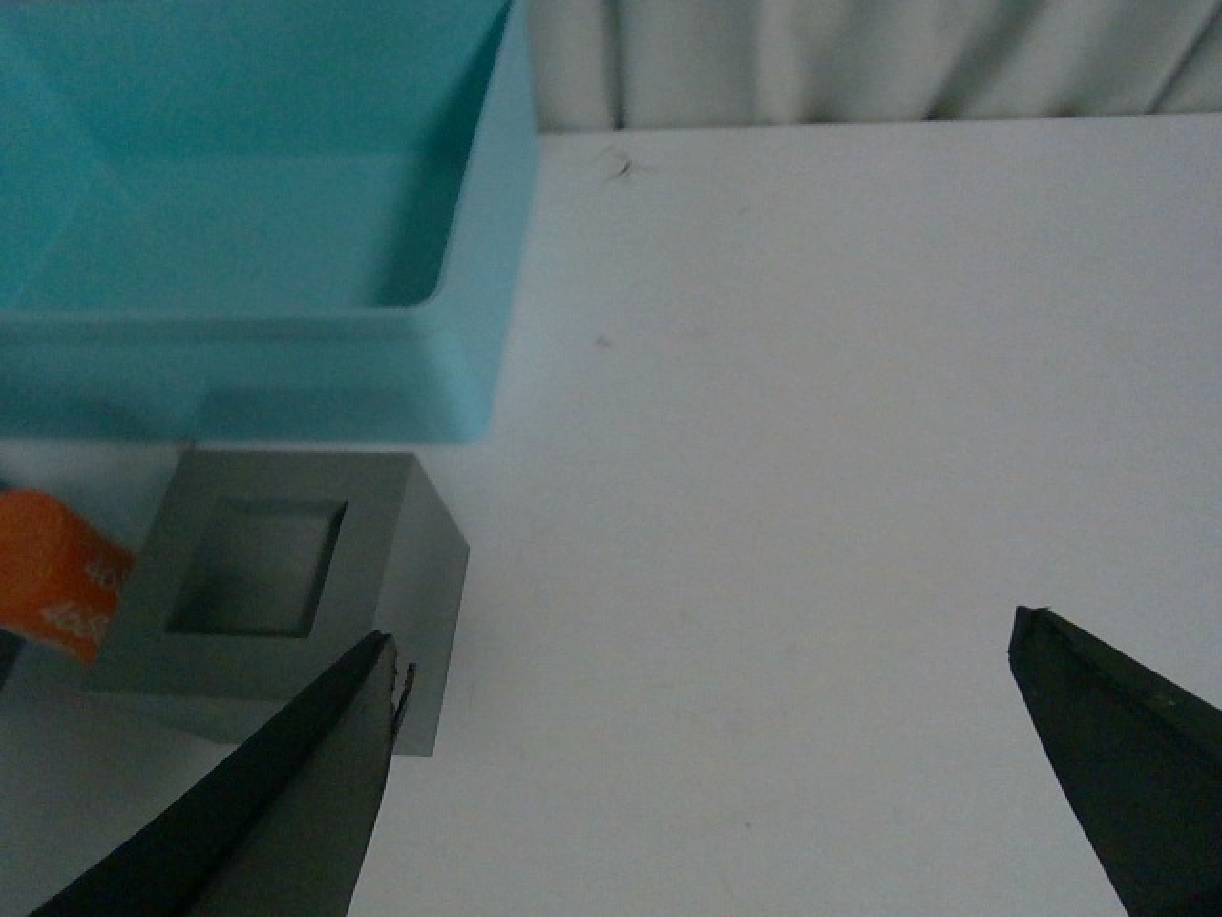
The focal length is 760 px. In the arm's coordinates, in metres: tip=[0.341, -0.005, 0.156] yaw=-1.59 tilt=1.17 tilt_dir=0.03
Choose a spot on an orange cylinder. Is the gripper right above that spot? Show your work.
Orange cylinder: pixel (62, 572)
Going straight down, the gripper lands at: (694, 887)
Gap right in the image ≈ -0.219 m
Gap up in the image ≈ 0.087 m
Image right, in the arm's axes = (cos(yaw), sin(yaw)) = (cos(-1.59), sin(-1.59)) = (-0.019, -1.000)
Image up, in the arm's axes = (-sin(yaw), cos(yaw)) = (1.000, -0.019)
Move = gap right × image right + gap up × image up = -0.219 × (-0.019, -1.000) + 0.087 × (1.000, -0.019) = (0.091, 0.217) m
Goal = tip + move = (0.341, -0.005) + (0.091, 0.217) = (0.432, 0.212) m
Distance to move = √(0.091² + 0.217²) = 0.235 m
Lined up (within 0.02 m)? 0.235 ≥ 0.02, so no
